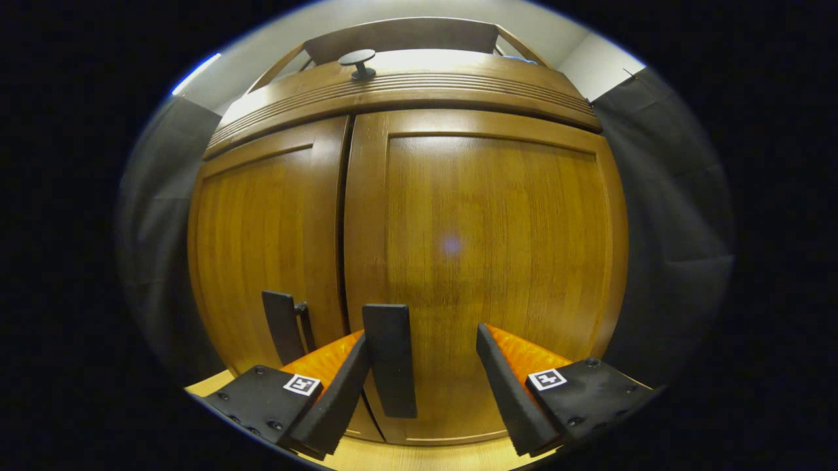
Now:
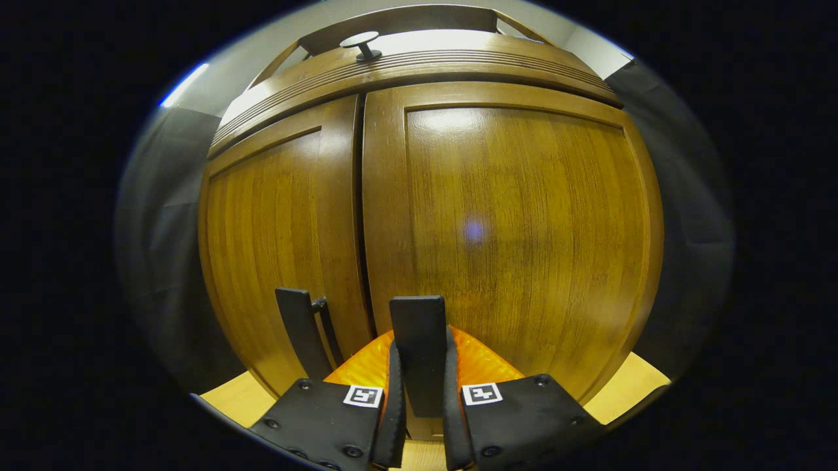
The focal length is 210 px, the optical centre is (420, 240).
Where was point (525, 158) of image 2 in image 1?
[487, 183]
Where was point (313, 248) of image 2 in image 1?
[298, 253]
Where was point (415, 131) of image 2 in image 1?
[395, 157]
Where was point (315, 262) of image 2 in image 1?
[298, 265]
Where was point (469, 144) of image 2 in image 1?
[442, 172]
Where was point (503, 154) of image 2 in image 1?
[467, 179]
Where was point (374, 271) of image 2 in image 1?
[350, 275]
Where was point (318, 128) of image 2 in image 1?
[309, 146]
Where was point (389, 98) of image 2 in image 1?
[375, 123]
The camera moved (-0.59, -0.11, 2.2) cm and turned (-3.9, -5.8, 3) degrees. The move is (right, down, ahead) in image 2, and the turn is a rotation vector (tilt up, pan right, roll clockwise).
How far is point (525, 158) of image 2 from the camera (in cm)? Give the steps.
Match in image 1: (487, 183)
Lens distortion: too large to triangulate
Estimated depth ~ 10.9 cm
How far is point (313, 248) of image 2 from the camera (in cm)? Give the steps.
Match in image 1: (298, 253)
Lens distortion: too large to triangulate
Estimated depth ~ 13.2 cm
